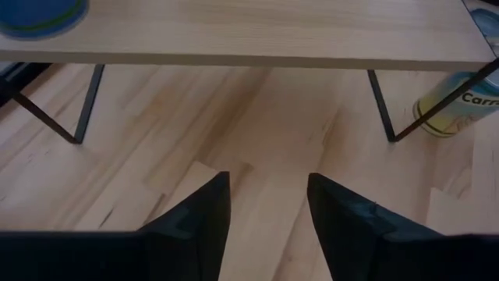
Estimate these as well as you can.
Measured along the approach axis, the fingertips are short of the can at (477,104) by 0.184 m.
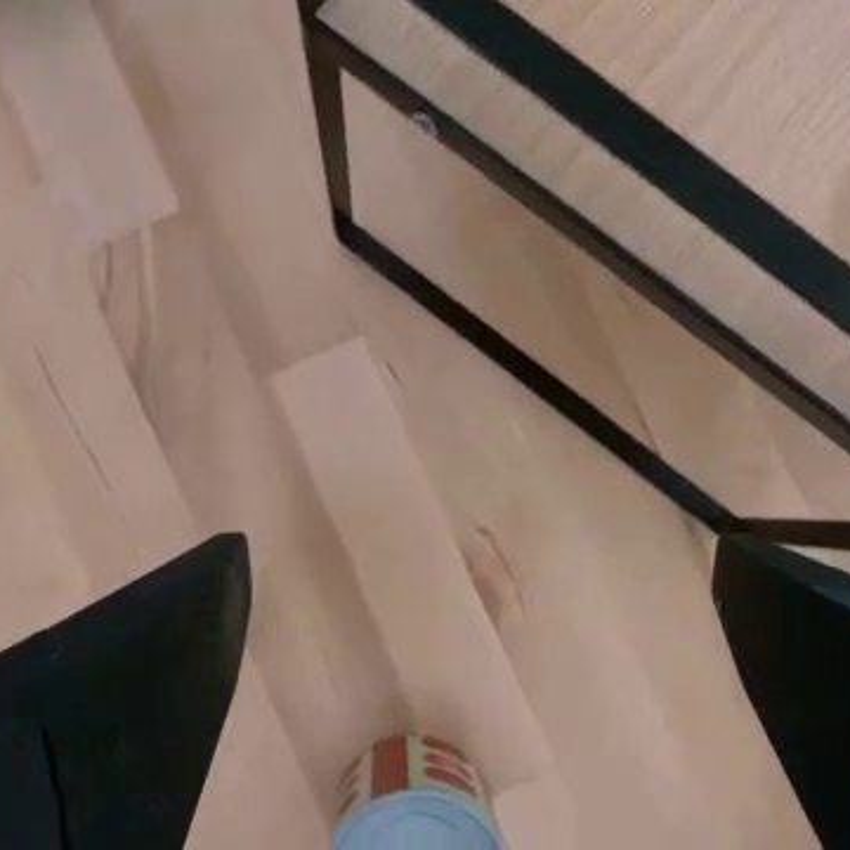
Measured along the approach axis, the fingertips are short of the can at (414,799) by 0.092 m.
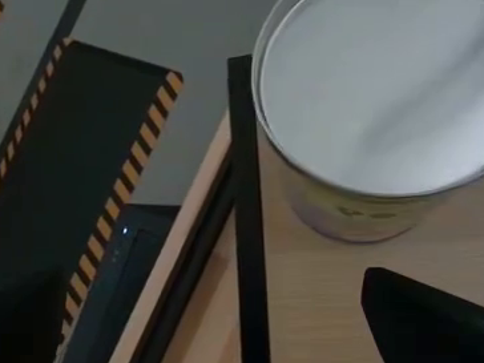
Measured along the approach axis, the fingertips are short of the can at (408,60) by 0.011 m.
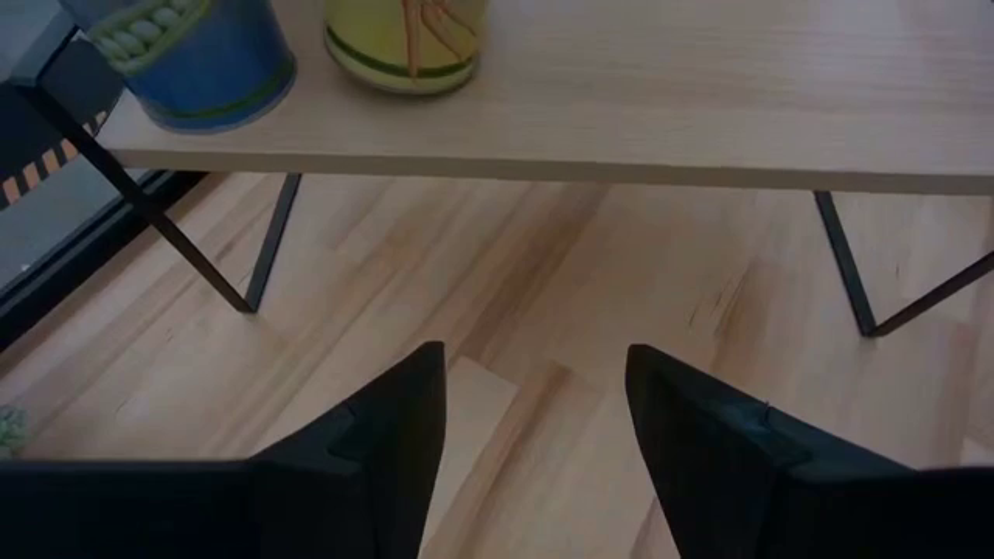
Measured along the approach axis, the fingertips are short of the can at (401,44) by 0.110 m.
